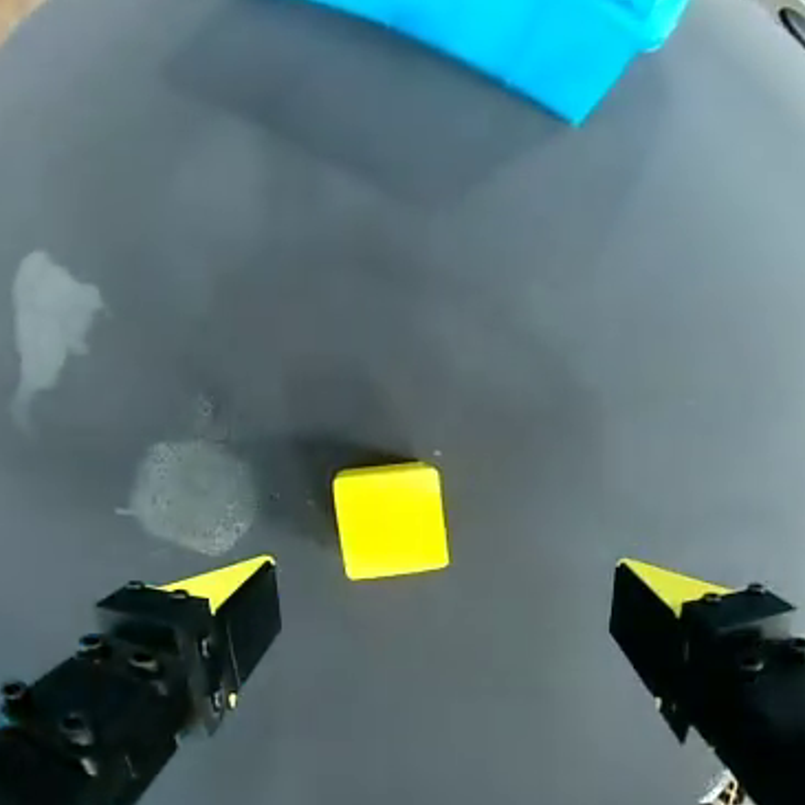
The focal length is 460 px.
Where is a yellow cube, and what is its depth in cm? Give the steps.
Pixel: (390, 520)
Endpoints: (339, 526), (442, 514)
Size in pixels = √((442 − 339)² + (526 − 514)²) = 104 px
True size ≈ 2.9 cm
Depth = focal length × true size / size in pixels = 460 × 2.9 / 104 = 12.8 cm
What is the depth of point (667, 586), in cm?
8.7
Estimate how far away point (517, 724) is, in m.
0.158
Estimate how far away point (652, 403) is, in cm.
18.2
